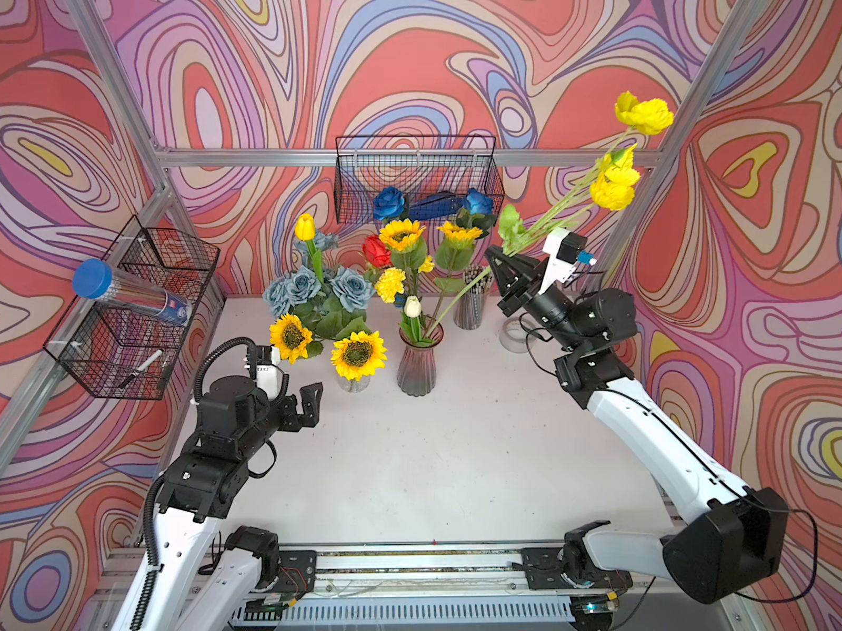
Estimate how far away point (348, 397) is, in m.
0.998
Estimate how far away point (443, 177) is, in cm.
98.7
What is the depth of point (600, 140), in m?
0.904
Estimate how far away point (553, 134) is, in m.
0.898
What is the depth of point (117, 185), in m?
0.800
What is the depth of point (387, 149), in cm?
92.5
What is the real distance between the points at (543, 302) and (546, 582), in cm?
54.8
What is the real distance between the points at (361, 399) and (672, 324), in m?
0.766
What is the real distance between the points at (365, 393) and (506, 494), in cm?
40.7
